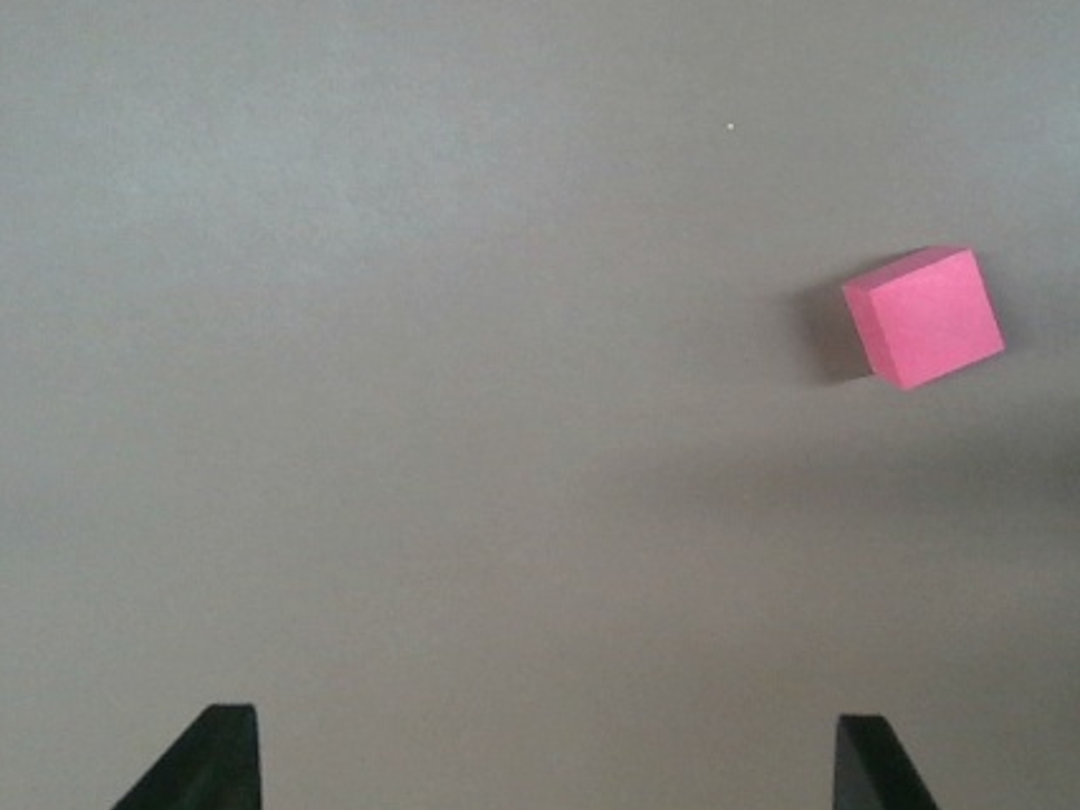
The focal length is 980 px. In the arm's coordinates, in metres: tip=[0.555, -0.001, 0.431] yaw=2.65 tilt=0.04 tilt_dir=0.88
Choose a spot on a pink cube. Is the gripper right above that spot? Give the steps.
Pink cube: pixel (924, 317)
Going straight down, the gripper lands at: (599, 407)
Error right in the picture ≈ 0.178 m
Error up in the picture ≈ 0.055 m
Picture right, in the arm's axes = (cos(yaw), sin(yaw)) = (cos(2.65), sin(2.65)) = (-0.882, 0.472)
Picture up, in the arm's axes = (-sin(yaw), cos(yaw)) = (-0.472, -0.882)
Move = error right × picture right + error up × picture up = 0.178 × (-0.882, 0.472) + 0.055 × (-0.472, -0.882) = (-0.183, 0.036) m
Target = tip + move = (0.555, -0.001) + (-0.183, 0.036) = (0.372, 0.035) m
Length of the move = √((-0.183)² + 0.036²) = 0.187 m
Lined up (within 0.02 m)? 0.187 ≥ 0.02, so no
